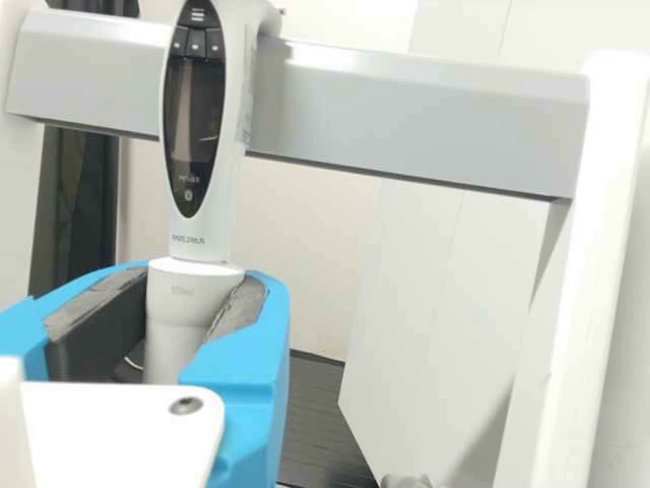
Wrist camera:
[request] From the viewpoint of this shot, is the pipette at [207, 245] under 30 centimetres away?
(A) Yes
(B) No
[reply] A
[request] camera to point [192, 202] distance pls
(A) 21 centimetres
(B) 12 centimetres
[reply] B
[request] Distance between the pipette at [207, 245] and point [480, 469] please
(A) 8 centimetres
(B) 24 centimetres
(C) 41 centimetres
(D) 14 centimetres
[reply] B
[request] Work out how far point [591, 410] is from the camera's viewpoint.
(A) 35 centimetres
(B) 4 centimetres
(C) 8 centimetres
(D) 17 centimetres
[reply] D
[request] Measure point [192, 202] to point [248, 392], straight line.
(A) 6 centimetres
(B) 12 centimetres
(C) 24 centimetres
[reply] A
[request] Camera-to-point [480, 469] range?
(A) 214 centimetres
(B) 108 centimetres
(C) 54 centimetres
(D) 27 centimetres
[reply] D
